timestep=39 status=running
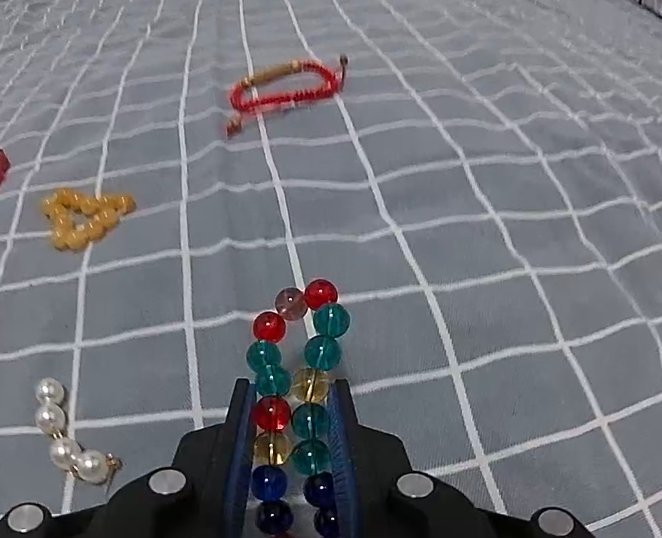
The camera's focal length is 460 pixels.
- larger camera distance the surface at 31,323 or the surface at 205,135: The surface at 205,135
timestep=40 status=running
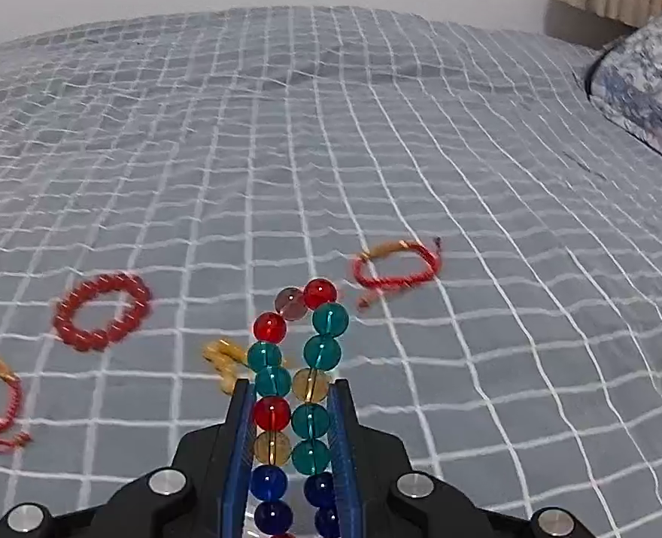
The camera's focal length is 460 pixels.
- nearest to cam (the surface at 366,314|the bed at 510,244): The surface at 366,314
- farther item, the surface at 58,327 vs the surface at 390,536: The surface at 58,327
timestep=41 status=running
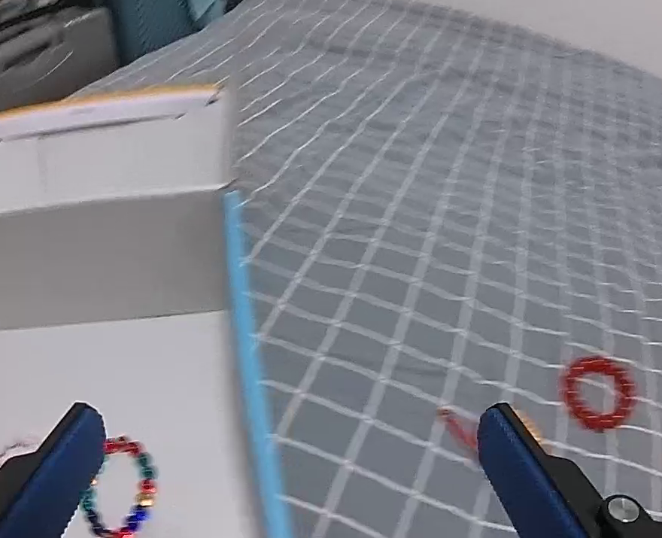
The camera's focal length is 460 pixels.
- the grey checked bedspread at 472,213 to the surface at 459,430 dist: 27.9 cm
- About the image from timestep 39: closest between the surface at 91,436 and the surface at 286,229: The surface at 91,436
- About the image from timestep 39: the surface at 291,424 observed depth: 11.8 cm
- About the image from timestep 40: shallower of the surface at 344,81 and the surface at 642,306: The surface at 642,306
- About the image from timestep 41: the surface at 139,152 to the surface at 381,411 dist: 38.5 cm
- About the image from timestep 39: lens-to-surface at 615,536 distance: 11.5 cm
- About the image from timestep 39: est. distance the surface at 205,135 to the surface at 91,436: 17.6 cm
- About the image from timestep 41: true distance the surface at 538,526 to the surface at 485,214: 47.4 cm
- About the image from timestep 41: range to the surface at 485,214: 51.5 cm
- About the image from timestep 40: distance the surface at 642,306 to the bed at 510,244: 13.8 cm
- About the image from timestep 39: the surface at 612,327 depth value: 17.3 cm
